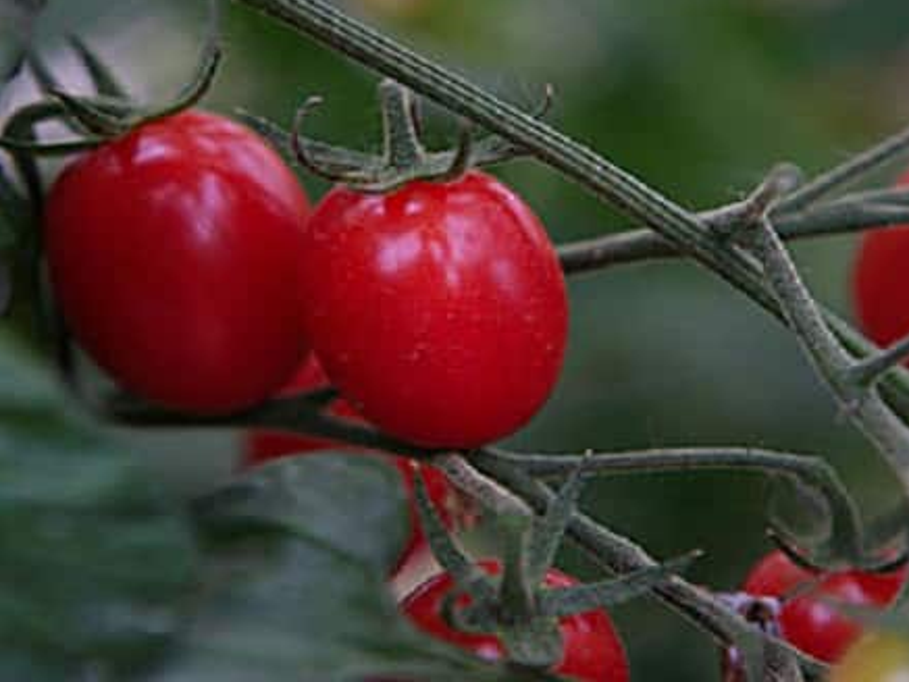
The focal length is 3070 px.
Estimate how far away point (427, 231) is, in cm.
31.4
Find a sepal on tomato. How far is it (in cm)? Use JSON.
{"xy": [527, 579], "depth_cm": 29.1}
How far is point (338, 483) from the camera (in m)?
0.286
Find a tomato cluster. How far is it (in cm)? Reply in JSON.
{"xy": [300, 283], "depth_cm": 32.4}
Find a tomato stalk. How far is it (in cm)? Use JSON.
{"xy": [489, 115], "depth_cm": 30.3}
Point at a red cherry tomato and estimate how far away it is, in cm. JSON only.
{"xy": [182, 263], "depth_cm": 33.2}
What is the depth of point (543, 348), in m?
0.320
